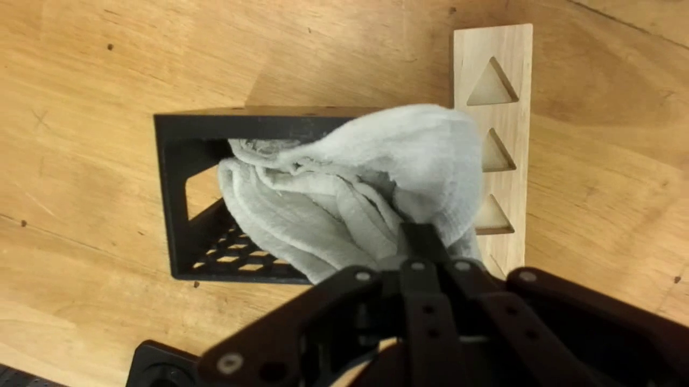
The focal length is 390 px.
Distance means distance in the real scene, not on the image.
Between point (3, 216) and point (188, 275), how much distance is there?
24.4 centimetres

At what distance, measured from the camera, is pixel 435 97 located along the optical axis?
0.953 ft

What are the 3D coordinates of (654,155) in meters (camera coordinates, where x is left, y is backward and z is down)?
(-0.229, -0.293, -0.030)

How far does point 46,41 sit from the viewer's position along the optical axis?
295mm

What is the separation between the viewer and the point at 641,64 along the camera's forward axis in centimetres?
27.8

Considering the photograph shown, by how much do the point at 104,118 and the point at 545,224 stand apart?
35.4 centimetres

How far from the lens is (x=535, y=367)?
77 mm

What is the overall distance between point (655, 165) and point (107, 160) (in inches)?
16.57

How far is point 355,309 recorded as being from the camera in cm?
11.3

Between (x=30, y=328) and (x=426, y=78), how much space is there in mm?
408

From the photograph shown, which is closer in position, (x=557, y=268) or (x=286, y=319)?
(x=286, y=319)

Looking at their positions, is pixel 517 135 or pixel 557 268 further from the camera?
pixel 557 268

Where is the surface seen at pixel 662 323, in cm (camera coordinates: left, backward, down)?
(-7.9, -9.9, 3.2)

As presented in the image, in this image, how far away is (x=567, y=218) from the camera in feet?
1.011

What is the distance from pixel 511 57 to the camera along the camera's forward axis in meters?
0.269

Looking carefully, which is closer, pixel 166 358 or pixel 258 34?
pixel 258 34

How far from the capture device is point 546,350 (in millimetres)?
82
